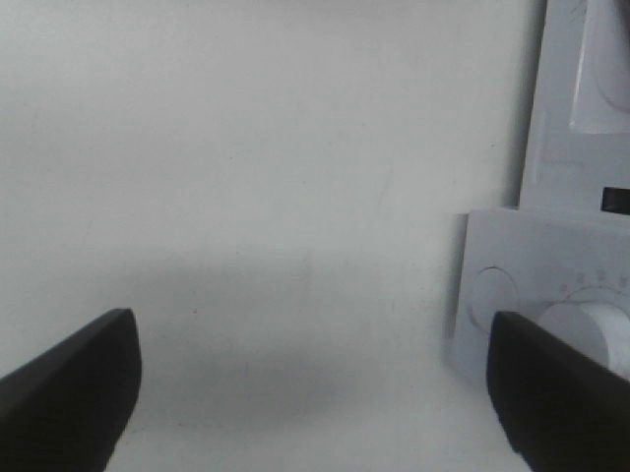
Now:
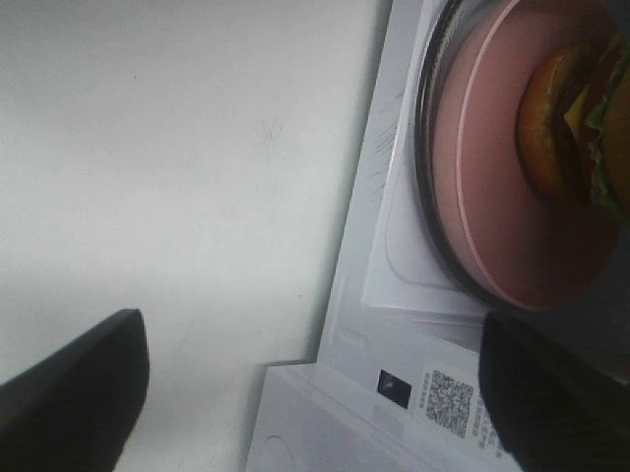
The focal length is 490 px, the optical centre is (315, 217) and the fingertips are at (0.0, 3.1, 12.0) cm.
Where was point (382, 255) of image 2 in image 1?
[591, 80]
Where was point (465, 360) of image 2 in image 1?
out of view
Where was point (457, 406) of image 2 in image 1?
out of view
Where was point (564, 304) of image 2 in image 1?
out of view
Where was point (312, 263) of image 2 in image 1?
[502, 111]
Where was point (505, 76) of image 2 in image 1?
out of view
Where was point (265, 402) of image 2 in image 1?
[470, 244]
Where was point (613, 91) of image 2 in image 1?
out of view
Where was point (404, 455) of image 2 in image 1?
out of view
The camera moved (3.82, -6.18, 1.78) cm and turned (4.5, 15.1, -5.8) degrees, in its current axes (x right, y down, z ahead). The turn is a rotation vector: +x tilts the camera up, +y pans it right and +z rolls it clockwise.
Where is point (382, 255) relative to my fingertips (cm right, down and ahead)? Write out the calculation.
In image 1: (591, 80)
Lens distortion: small
Without the rotation = (591, 80) rotated by (-4.5, -15.1, 5.8) degrees = (446, 152)
Parallax in y = 152 - 255 = -103 px
Pixels from centre = 152 - 217 = -65 px
Depth = (focal length · move down - pixels from centre · move ahead) / parallax = (490 · (-6.18) - (-65) · 1.78) / (-103) = (-3028.2 - (-115.7)) / (-103) = -2912.5 / (-103) = 28.3 cm
Right of the camera = (x - centre x) · depth / focal length = (382 - 315) · 28.3 / 490 = 3.9 cm
Down from the camera = (y - centre y) · depth / focal length = (255 - 217) · 28.3 / 490 = 2.2 cm
From the fingertips = (right, down, depth) - fingertips = (3.9, 2.2, 28.3) - (0.0, 3.1, 12.0) = (3.9, -0.9, 16.3) cm
Between the fingers? no
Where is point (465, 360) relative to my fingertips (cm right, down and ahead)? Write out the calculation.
In image 1: out of view, so can't triangulate
Depth by eye ≈ 18.7 cm
Right of the camera = (x - centre x) · depth / focal length = (465 - 315) · 18.7 / 490 = 5.7 cm
Down from the camera = (y - centre y) · depth / focal length = (360 - 217) · 18.7 / 490 = 5.5 cm
From the fingertips = (right, down, depth) - fingertips = (5.7, 5.5, 18.7) - (0.0, 3.1, 12.0) = (5.7, 2.4, 6.7) cm
Between the fingers? no
